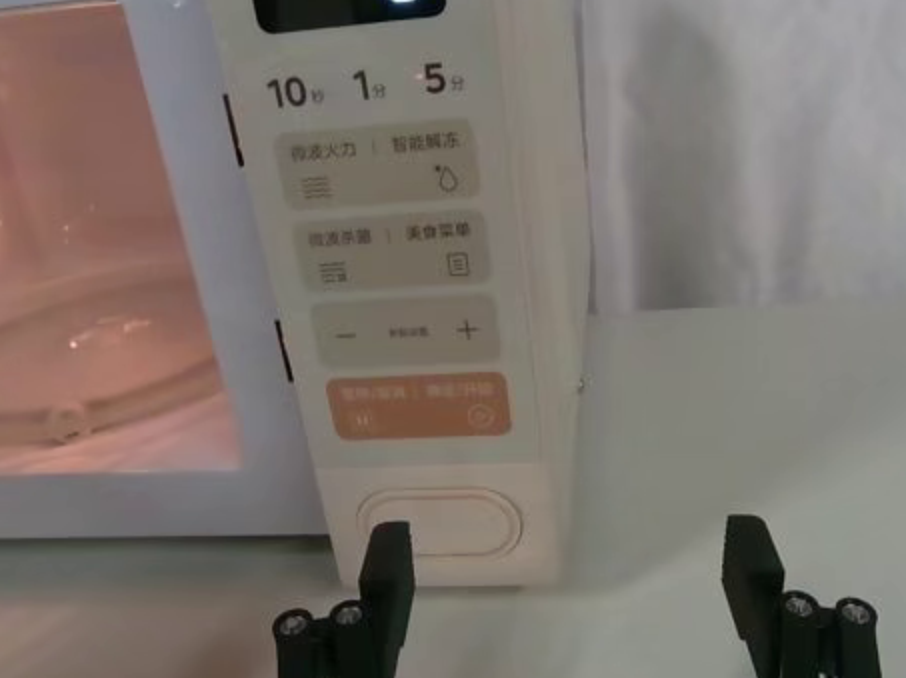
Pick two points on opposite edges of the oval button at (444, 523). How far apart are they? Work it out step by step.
Actual size ≈ 5.6 cm
Endpoints: (359, 523), (521, 523)
Apparent size = 521 − 359 = 162 px
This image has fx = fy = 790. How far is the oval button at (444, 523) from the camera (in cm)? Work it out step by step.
Depth = focal length × actual size ÷ apparent size = 790 × 5.6 ÷ 162 = 27.3 cm
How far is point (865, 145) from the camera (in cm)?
54.8
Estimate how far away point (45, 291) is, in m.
0.512
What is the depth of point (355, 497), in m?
0.268
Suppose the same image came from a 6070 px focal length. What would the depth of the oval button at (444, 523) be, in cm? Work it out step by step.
Depth = focal length × actual size ÷ apparent size = 6070 × 5.6 ÷ 162 = 209.8 cm
